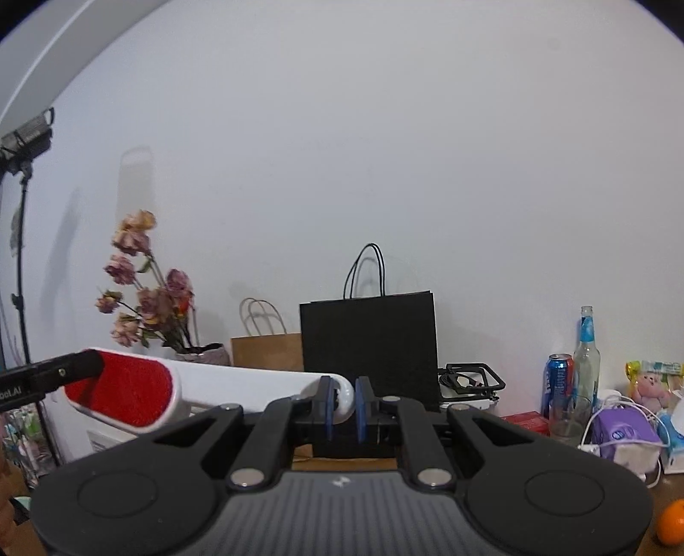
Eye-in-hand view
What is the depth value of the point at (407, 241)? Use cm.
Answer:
64.7 cm.
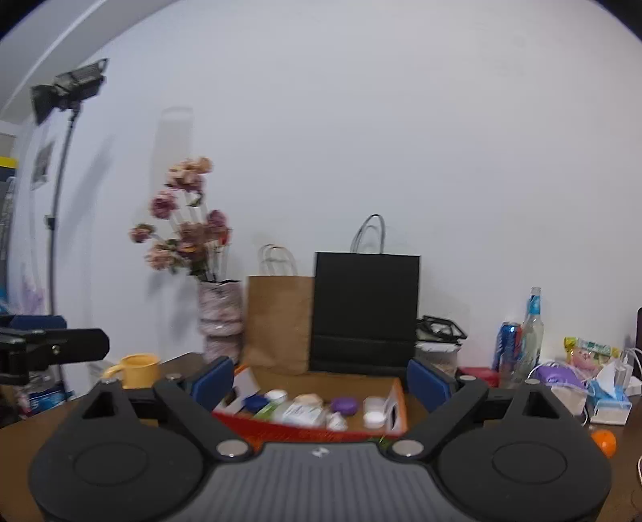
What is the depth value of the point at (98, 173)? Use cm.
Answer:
105.2 cm.
